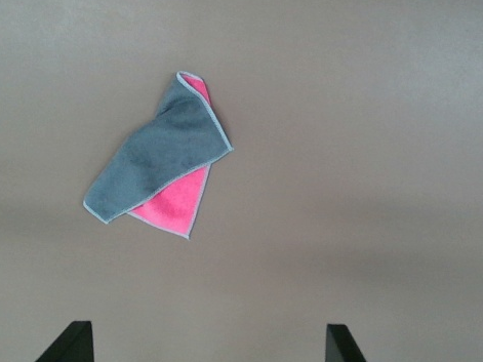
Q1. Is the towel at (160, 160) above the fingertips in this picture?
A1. Yes.

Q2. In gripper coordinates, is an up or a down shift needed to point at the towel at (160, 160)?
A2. Up.

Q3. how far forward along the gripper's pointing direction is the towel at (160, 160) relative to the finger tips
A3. 43.5 centimetres forward.

